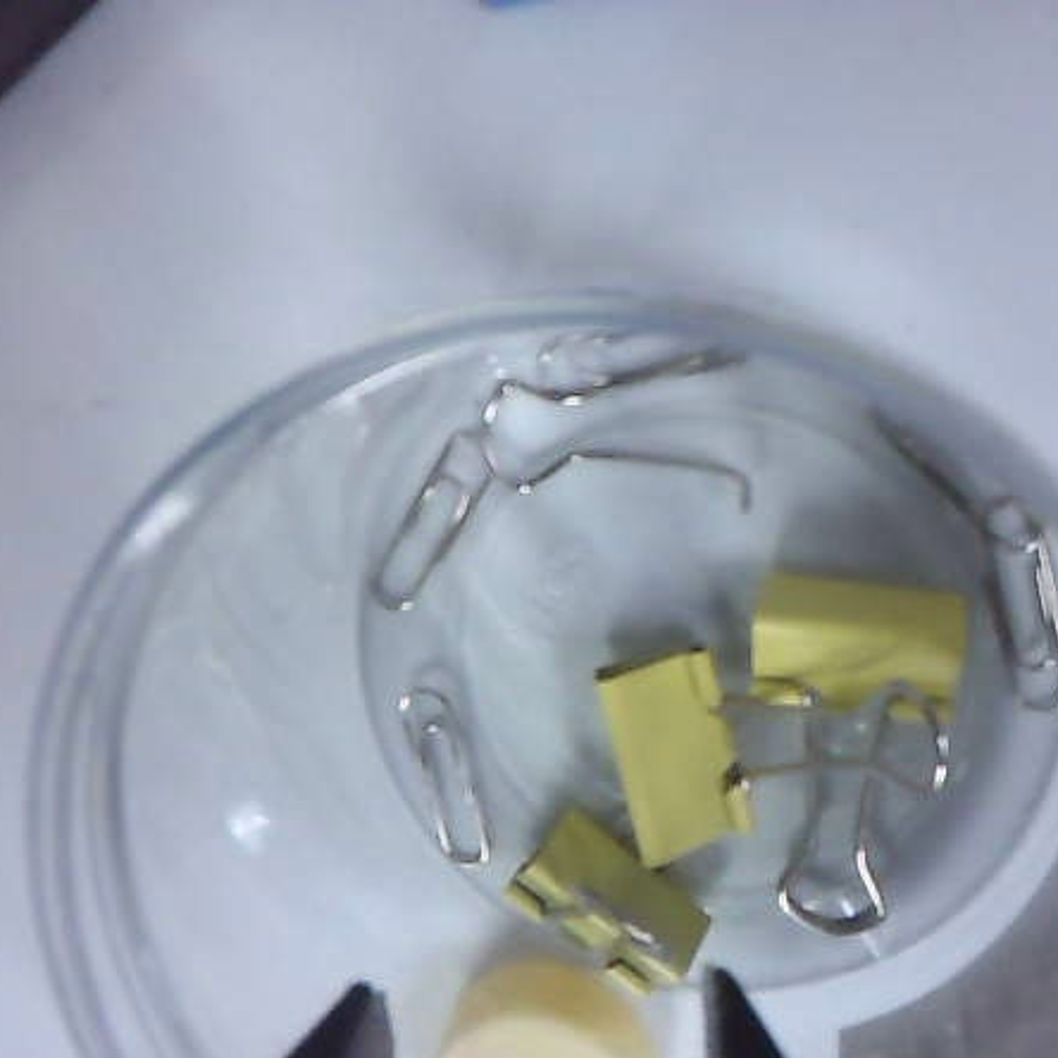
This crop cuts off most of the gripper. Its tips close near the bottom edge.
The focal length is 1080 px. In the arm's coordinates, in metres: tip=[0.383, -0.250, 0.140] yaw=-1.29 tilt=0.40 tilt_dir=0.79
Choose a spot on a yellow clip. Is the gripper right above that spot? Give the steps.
Yellow clip: at (580, 882)
Spot straight below the gripper: (650, 820)
Gap right in the picture: about -0.010 m
Gap up in the picture: about -0.012 m
Picture right, in the arm's axes = (cos(yaw), sin(yaw)) = (cos(-1.29), sin(-1.29)) = (0.277, -0.961)
Picture up, in the arm's axes = (-sin(yaw), cos(yaw)) = (0.961, 0.277)
Move = gap right * picture right + gap up * picture up = -0.010 * (0.277, -0.961) + (-0.012) * (0.961, 0.277) = (-0.014, 0.006) m
New position = tip + move = (0.383, -0.250) + (-0.014, 0.006) = (0.369, -0.244) m
Length of the move = sqrt((-0.014)^2 + 0.006^2) = 0.015 m
Lined up (within 0.02 m)? 0.015 < 0.02, so yes
